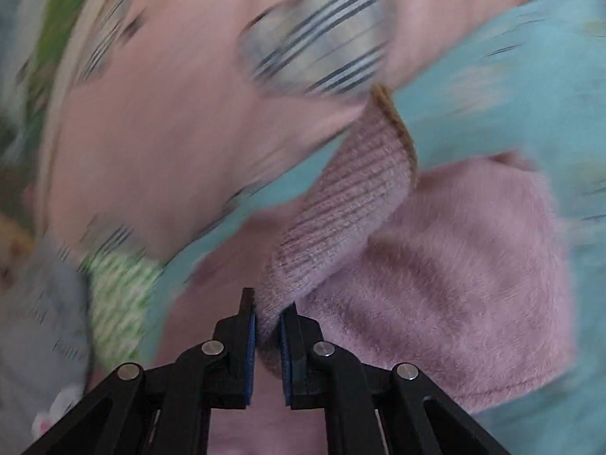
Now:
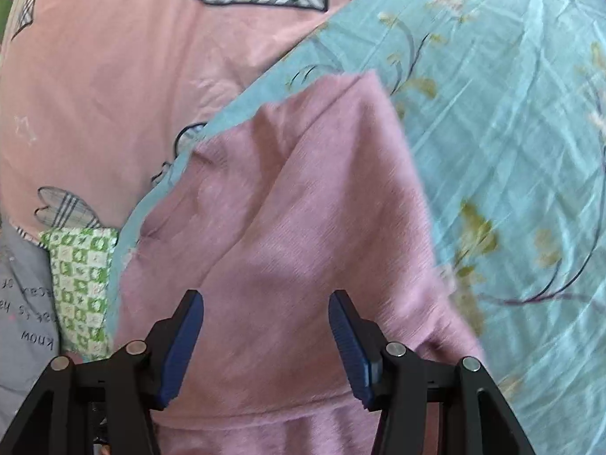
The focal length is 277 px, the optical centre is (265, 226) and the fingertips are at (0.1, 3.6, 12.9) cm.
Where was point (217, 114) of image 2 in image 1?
[268, 185]
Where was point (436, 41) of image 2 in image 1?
[449, 151]
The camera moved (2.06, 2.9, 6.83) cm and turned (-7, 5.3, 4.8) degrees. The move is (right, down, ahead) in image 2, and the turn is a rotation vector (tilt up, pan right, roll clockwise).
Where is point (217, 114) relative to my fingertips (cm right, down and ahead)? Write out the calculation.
Same point in image 1: (268, 185)
Lens distortion: too large to triangulate
Depth ≈ 31.5 cm
Right of the camera ≈ -5.9 cm
Down from the camera ≈ -13.6 cm
From the fingertips = (right, down, depth) - fingertips = (-5.9, -13.6, 31.5) - (0.1, 3.6, 12.9) = (-6.0, -17.2, 18.6) cm
Between the fingers? no
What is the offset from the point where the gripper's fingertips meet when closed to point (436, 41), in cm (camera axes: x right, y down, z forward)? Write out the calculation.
Same point in image 1: (449, 151)
Lens distortion: too large to triangulate
Depth ≈ 13.3 cm
Right of the camera ≈ 11.9 cm
Down from the camera ≈ -12.9 cm
From the fingertips = (right, down, depth) - fingertips = (11.9, -12.9, 13.3) - (0.1, 3.6, 12.9) = (11.8, -16.5, 0.4) cm
Between the fingers? no
